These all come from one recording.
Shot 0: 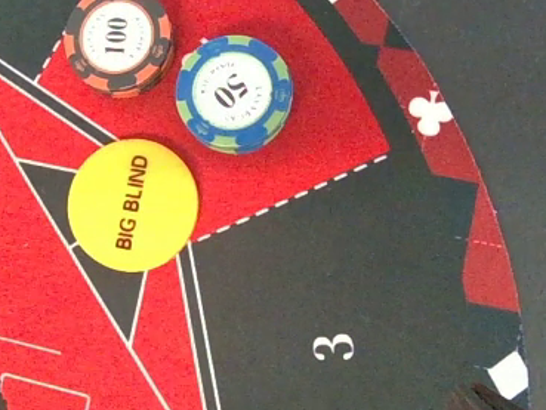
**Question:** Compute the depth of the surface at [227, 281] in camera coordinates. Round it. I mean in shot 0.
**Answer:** Somewhere near 21 cm.

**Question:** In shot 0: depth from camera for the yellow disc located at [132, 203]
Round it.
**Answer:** About 21 cm from the camera.

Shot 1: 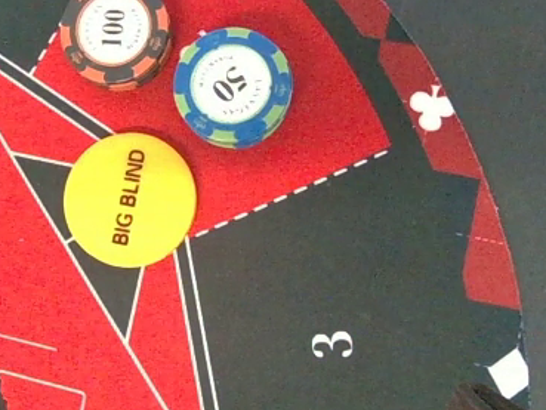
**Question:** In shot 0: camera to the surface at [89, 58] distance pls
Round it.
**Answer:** Somewhere near 20 cm.

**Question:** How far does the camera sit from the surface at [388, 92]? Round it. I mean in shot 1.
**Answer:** Depth: 21 cm.

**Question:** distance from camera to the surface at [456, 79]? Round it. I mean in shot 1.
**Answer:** About 21 cm from the camera.

